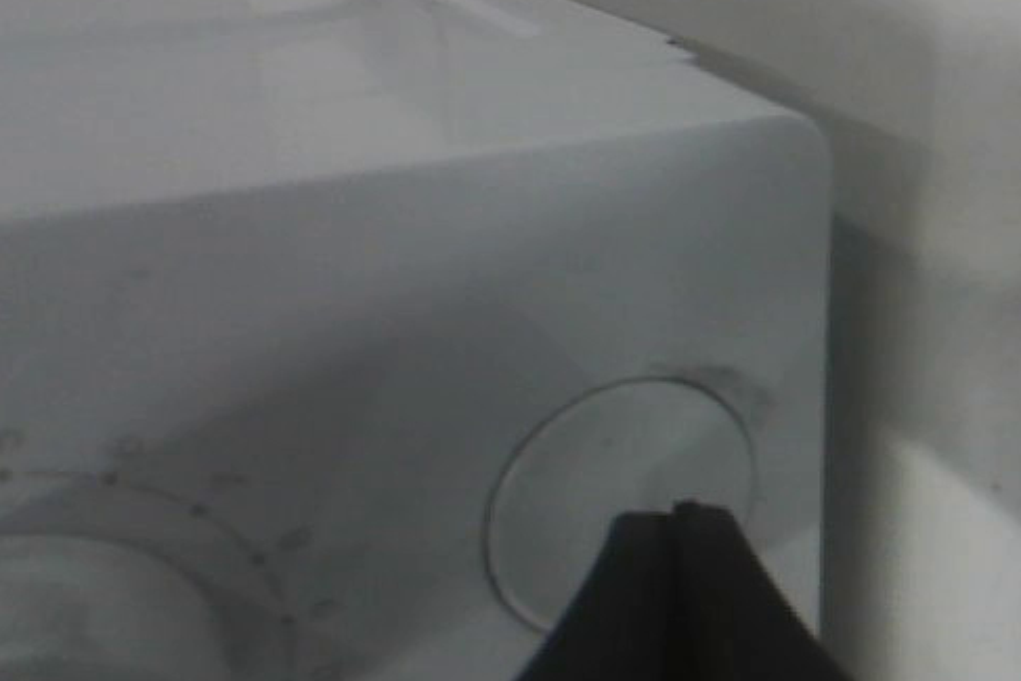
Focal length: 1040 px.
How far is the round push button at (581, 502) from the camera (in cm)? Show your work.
Actual span ≈ 3.4 cm
Edges: (483, 561), (735, 411)
Apparent span = √((735 − 483)² + (561 − 411)²) = 293 px
Depth = focal length × actual span / apparent span = 1040 × 3.4 / 293 = 12.1 cm
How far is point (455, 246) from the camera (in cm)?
10.5
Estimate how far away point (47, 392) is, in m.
0.09
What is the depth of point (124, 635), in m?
0.09
